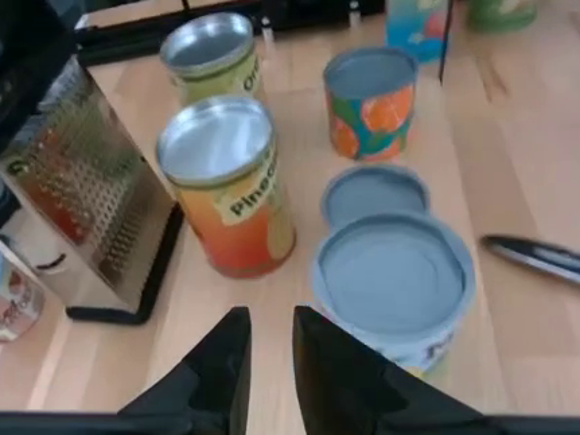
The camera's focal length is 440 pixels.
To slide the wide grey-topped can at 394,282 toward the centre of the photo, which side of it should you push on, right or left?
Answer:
right
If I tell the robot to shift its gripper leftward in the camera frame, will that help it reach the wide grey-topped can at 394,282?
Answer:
no
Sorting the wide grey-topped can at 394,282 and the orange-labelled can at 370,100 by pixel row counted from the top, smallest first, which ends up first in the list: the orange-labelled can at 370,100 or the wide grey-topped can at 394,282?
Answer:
the orange-labelled can
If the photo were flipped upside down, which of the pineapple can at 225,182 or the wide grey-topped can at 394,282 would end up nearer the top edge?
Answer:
the wide grey-topped can
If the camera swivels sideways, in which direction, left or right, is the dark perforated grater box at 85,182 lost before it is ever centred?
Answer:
right
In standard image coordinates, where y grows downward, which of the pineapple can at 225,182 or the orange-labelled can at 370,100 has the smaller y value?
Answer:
the orange-labelled can
